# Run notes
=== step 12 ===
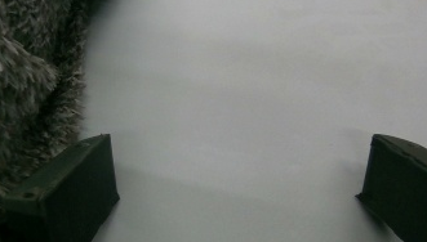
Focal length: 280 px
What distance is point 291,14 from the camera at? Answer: 5.5 inches
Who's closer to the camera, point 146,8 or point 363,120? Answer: point 363,120
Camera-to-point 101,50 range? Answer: 5.2 inches
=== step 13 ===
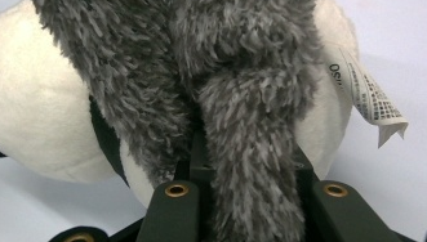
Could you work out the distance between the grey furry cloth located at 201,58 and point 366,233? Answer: 2.4 inches
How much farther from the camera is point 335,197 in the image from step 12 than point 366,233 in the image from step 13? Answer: 1.7 inches
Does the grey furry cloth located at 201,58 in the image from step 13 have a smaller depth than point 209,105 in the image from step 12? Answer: yes
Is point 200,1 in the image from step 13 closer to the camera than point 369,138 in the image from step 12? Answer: yes
